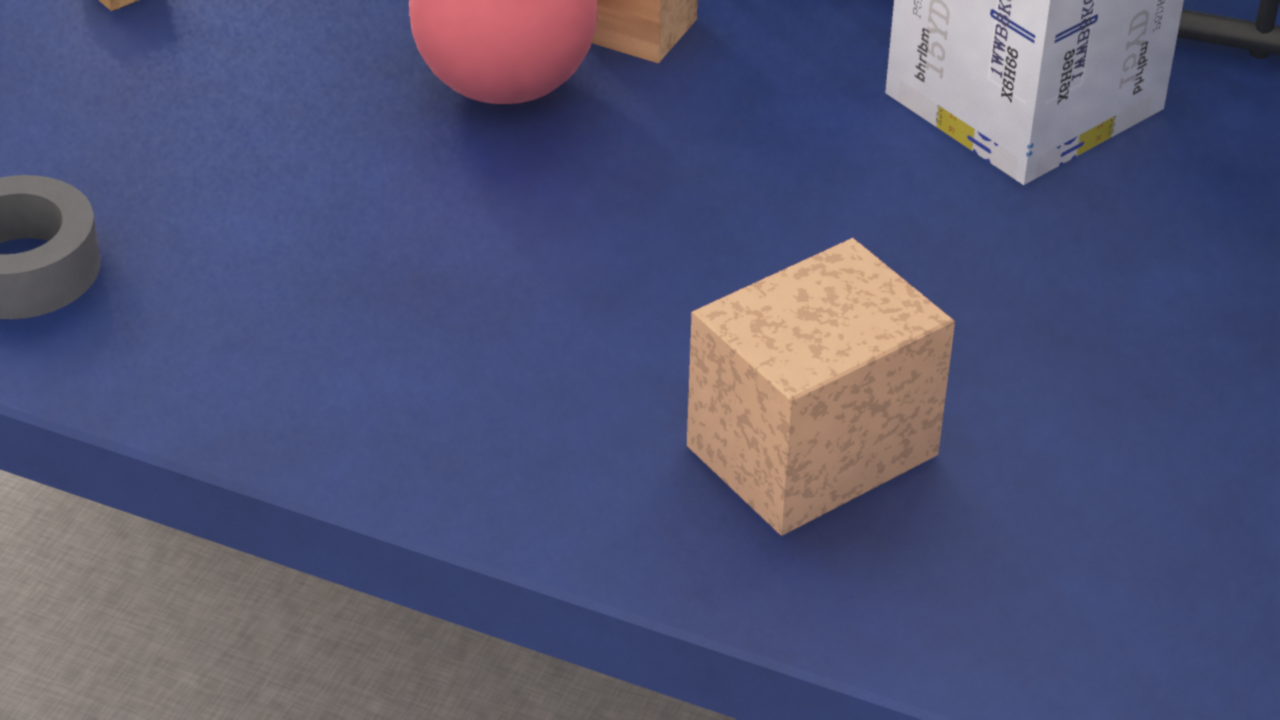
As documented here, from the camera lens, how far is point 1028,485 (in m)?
0.790

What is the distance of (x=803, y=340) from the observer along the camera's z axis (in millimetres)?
753

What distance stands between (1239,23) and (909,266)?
0.184 m

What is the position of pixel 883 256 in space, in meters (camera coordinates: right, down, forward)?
(0.082, -0.035, 0.871)

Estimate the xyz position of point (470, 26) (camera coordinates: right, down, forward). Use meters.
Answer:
(-0.058, -0.114, 0.889)

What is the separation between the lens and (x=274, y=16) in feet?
3.191

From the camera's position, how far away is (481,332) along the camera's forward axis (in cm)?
83.9

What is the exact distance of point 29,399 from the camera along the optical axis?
0.812 meters

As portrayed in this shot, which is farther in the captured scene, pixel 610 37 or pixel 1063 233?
pixel 610 37

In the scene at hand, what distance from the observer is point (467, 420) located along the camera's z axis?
808mm

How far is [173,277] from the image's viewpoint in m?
0.858

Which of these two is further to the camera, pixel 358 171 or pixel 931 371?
pixel 358 171

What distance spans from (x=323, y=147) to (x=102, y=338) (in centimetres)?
12.0

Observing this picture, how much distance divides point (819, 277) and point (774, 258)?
3.76 inches

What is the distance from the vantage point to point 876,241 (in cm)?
87.7

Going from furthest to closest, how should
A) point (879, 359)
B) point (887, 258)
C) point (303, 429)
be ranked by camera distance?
point (887, 258) > point (303, 429) > point (879, 359)

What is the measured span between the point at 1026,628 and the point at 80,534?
50.34 inches

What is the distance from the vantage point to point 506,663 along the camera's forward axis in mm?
1822

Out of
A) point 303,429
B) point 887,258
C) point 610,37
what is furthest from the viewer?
point 610,37

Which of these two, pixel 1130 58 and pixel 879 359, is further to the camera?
pixel 1130 58

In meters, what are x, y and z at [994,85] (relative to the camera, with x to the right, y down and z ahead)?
(0.122, -0.094, 0.890)

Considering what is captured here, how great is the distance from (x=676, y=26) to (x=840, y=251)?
0.662 ft

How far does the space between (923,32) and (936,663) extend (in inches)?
10.48
